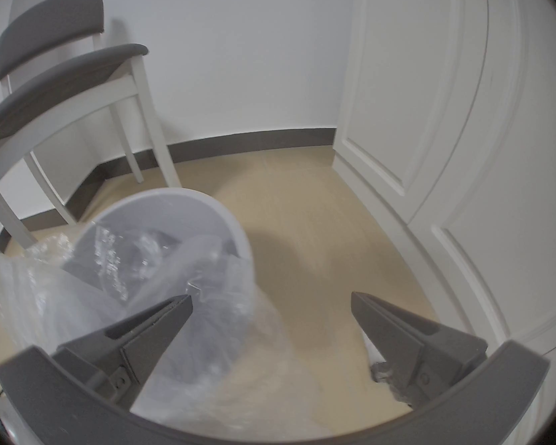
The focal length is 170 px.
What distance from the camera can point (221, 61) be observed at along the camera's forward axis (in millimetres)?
444

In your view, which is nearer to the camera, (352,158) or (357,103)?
(357,103)

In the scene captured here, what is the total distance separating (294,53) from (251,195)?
572 millimetres

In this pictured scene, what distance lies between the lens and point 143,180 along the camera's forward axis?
23.07 inches

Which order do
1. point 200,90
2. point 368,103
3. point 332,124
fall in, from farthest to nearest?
point 332,124
point 200,90
point 368,103

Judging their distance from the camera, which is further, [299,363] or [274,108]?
[274,108]

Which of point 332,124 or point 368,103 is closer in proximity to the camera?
point 368,103

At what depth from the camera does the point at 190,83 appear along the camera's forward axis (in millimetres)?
469

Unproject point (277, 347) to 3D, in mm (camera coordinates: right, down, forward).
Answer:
(2, 228, 279)

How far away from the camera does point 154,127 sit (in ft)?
0.872

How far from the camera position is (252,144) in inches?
28.66

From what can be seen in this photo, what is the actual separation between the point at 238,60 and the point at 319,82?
34.2 centimetres

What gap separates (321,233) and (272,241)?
5.21 inches

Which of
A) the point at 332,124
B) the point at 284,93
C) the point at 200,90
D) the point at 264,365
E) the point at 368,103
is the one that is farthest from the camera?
the point at 332,124

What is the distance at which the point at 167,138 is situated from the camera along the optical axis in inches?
23.47

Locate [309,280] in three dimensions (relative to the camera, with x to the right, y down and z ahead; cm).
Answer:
(6.9, 12.7, 37.1)

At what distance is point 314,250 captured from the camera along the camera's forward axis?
0.423 m

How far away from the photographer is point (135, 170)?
0.542 m

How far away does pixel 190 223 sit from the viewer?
20.5 centimetres

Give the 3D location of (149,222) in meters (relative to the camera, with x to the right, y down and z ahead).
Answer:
(-0.174, 0.002, 0.199)

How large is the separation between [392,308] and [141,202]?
0.260 meters

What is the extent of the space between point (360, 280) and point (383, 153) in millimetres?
321

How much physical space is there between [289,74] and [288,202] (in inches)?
20.32
